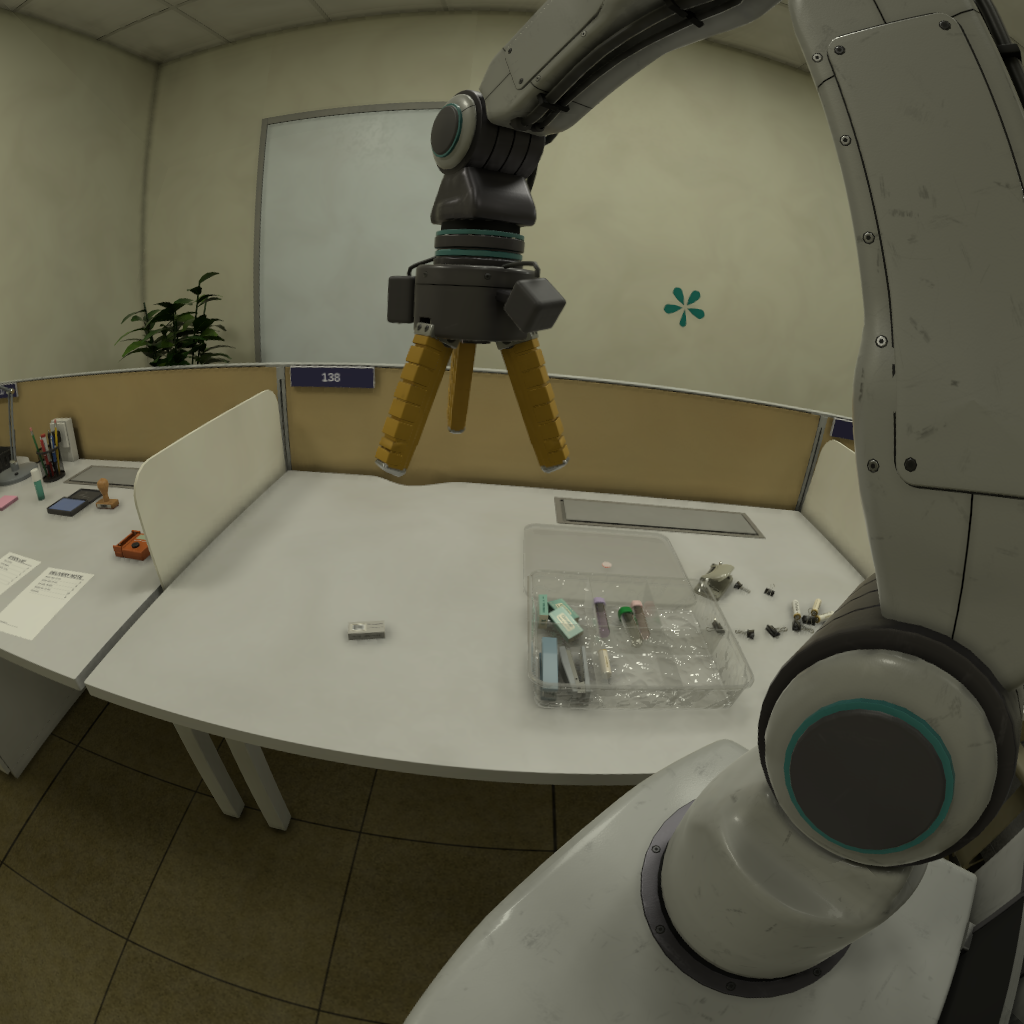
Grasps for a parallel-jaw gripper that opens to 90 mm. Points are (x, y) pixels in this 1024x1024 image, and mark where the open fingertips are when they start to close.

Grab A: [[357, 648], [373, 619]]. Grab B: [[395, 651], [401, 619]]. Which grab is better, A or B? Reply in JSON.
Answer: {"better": "A", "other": "misses"}

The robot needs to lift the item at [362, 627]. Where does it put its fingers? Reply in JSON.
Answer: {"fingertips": [[363, 649], [371, 617]]}

